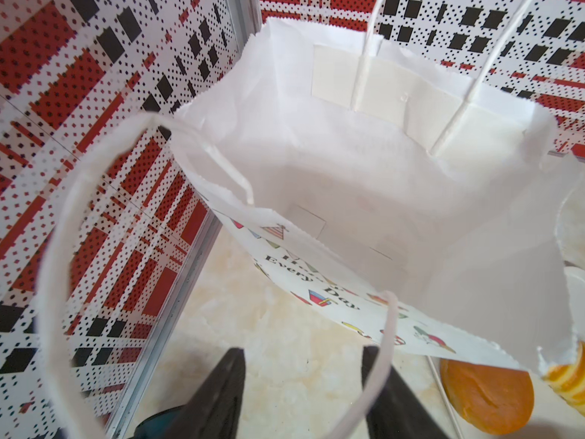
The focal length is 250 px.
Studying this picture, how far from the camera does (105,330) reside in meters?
0.32

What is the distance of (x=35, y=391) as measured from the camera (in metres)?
0.25

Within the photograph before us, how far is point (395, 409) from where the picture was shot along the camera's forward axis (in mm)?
64

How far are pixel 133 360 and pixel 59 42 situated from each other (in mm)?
372

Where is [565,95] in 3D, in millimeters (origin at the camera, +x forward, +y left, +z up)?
(387, -437, 187)

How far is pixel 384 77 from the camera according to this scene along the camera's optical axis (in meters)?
0.18

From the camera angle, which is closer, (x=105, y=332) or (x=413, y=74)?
(x=413, y=74)

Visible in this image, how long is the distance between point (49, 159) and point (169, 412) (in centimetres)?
24.0

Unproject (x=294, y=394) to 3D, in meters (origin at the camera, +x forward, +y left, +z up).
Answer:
(0.320, -0.003, -0.206)

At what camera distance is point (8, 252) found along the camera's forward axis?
0.20 meters

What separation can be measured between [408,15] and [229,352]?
0.46 metres

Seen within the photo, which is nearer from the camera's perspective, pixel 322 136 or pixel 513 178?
pixel 513 178

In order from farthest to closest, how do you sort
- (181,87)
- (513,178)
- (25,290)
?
(181,87) → (25,290) → (513,178)

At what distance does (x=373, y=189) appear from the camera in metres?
0.29

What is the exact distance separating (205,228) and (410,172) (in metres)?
0.36

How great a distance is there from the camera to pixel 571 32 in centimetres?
31.9

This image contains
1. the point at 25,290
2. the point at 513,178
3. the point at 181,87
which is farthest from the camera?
the point at 181,87

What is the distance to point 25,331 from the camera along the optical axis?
230mm

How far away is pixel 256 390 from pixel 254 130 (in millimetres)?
294

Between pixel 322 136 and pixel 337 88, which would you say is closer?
pixel 337 88

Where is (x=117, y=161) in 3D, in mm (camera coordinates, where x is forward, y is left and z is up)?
(273, 185, 58)

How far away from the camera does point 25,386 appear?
0.792 ft

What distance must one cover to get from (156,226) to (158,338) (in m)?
0.17
